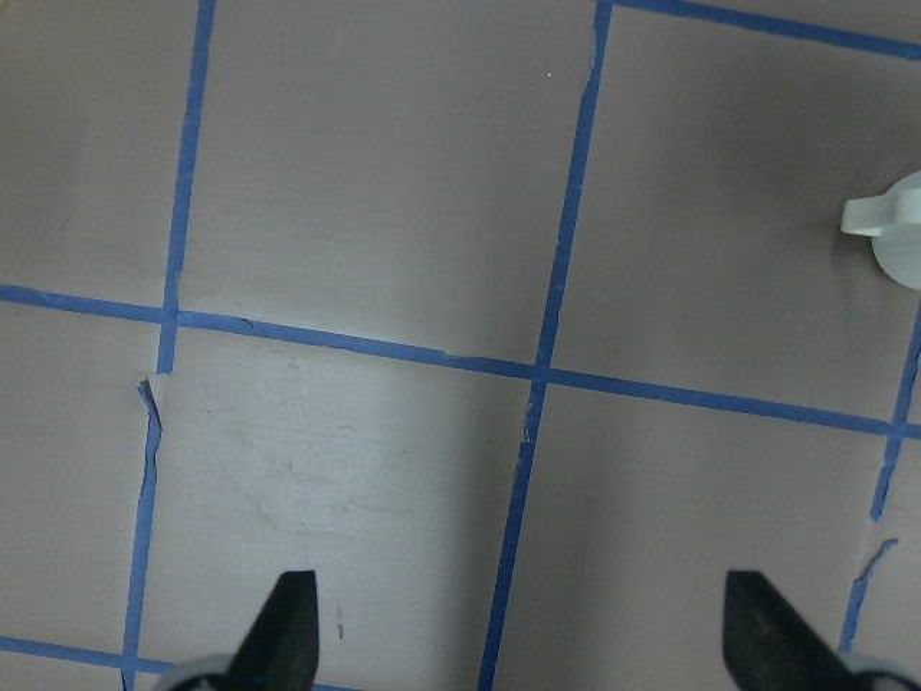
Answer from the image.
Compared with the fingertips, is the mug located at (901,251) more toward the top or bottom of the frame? The mug located at (901,251) is nearer the top of the frame than the fingertips.
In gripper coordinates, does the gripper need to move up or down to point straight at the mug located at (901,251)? Move the gripper up.
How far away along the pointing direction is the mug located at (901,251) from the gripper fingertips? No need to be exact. About 11 in along the axis.
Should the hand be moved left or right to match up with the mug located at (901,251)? Right for the mug located at (901,251).
